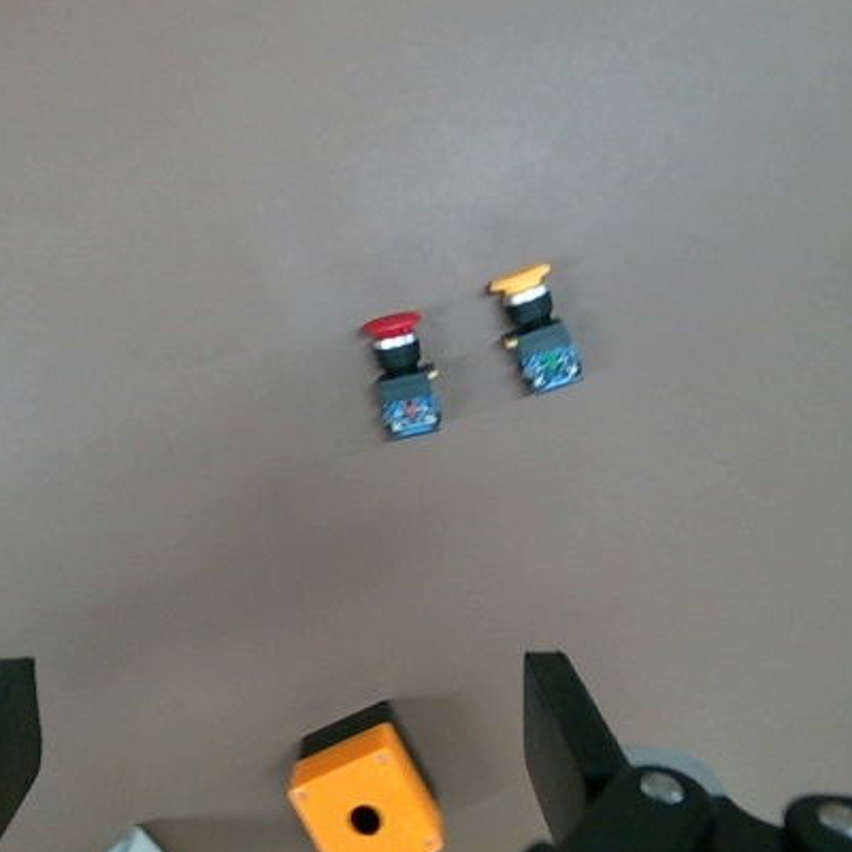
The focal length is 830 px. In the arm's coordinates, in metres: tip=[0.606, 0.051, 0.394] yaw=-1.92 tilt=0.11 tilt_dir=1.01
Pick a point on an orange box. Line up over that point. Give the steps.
Orange box: pixel (371, 814)
Going straight down, the gripper lands at: (377, 403)
Offset right in the image ≈ -0.002 m
Offset up in the image ≈ -0.261 m
Image right, in the arm's axes = (cos(yaw), sin(yaw)) = (cos(-1.92), sin(-1.92)) = (-0.342, -0.940)
Image up, in the arm's axes = (-sin(yaw), cos(yaw)) = (0.940, -0.342)
Move = offset right × image right + offset up × image up = -0.002 × (-0.342, -0.940) + (-0.261) × (0.940, -0.342) = (-0.245, 0.091) m
New position = tip + move = (0.606, 0.051) + (-0.245, 0.091) = (0.361, 0.142) m
Distance to move = √((-0.245)² + 0.091²) = 0.261 m
Lined up already (within 0.02 m)? 0.261 ≥ 0.02, so no
